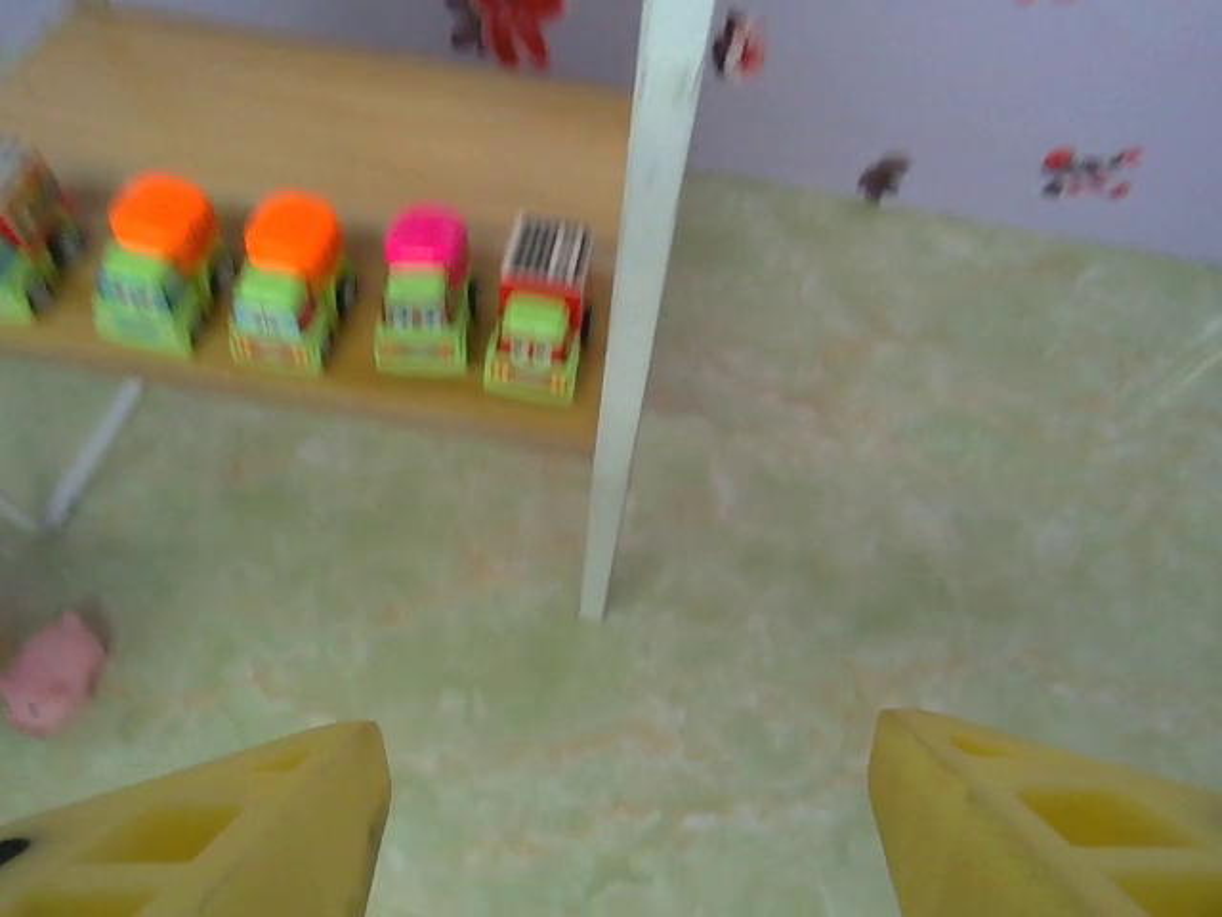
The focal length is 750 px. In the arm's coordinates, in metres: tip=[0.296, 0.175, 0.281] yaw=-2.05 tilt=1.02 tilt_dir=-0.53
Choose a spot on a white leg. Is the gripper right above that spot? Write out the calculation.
White leg: pixel (669, 100)
Where the gripper would land: (587, 890)
Error right in the picture ≈ 0.007 m
Error up in the picture ≈ 0.110 m
Picture right, in the arm's axes = (cos(yaw), sin(yaw)) = (cos(-2.05), sin(-2.05)) = (-0.461, -0.887)
Picture up, in the arm's axes = (-sin(yaw), cos(yaw)) = (0.887, -0.461)
Move = error right × picture right + error up × picture up = 0.007 × (-0.461, -0.887) + 0.110 × (0.887, -0.461) = (0.094, -0.057) m
Target = tip + move = (0.296, 0.175) + (0.094, -0.057) = (0.390, 0.118) m
Length of the move = √(0.094² + (-0.057)²) = 0.110 m
Lined up (within 0.02 m)? 0.110 ≥ 0.02, so no
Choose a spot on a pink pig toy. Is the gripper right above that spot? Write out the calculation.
Pink pig toy: pixel (48, 682)
Where the gripper would land: (587, 890)
Error right in the picture ≈ -0.234 m
Error up in the picture ≈ 0.077 m
Picture right, in the arm's axes = (cos(yaw), sin(yaw)) = (cos(-2.05), sin(-2.05)) = (-0.461, -0.887)
Picture up, in the arm's axes = (-sin(yaw), cos(yaw)) = (0.887, -0.461)
Move = error right × picture right + error up × picture up = -0.234 × (-0.461, -0.887) + 0.077 × (0.887, -0.461) = (0.176, 0.172) m
Target = tip + move = (0.296, 0.175) + (0.176, 0.172) = (0.472, 0.347) m
Length of the move = √(0.176² + 0.172²) = 0.246 m
Lined up (within 0.02 m)? 0.246 ≥ 0.02, so no
